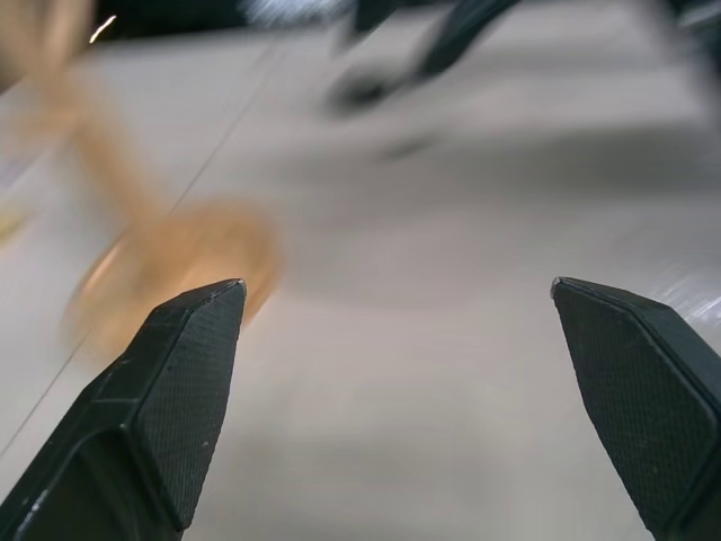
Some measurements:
**Question:** Could you estimate how far the spot at pixel x=249, y=124 is from the camera?
**Answer:** 43.1 cm

**Question:** Could you estimate how far the spot at pixel x=592, y=399 is from the camera?
**Answer:** 8.4 cm

**Question:** Could you estimate how far the spot at pixel x=178, y=329 is from the camera?
**Answer:** 7.0 cm

**Question:** Could you estimate how far the spot at pixel x=577, y=327 is from the camera?
**Answer:** 9.0 cm

**Question:** Could you estimate how far the spot at pixel x=259, y=257 is from the camera?
**Answer:** 27.2 cm

**Question:** Could you estimate how far the spot at pixel x=169, y=326 is from the camera?
**Answer:** 7.1 cm

**Question:** please estimate depth for the spot at pixel x=1, y=183
**Answer:** 39.4 cm

**Question:** Say how far the spot at pixel x=259, y=257 is from the spot at pixel x=169, y=326.
**Answer:** 20.4 cm

